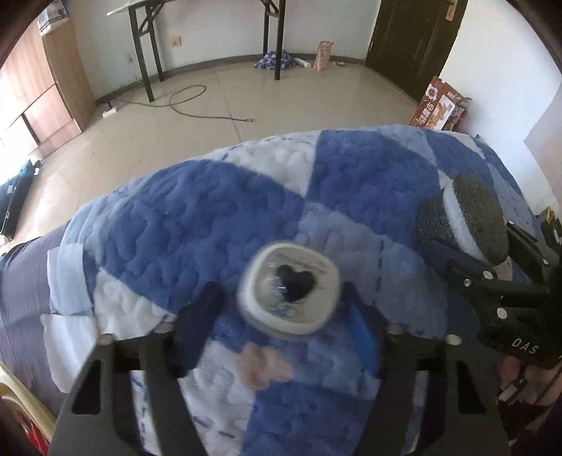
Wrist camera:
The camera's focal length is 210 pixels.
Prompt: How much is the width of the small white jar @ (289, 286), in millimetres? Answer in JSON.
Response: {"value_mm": 44}

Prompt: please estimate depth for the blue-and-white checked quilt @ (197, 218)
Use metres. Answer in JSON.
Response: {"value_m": 0.125}

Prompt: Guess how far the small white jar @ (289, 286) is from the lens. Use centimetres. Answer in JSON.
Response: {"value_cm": 8.6}

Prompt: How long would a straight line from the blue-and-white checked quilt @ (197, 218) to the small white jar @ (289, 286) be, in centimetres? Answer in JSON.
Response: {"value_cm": 7.4}

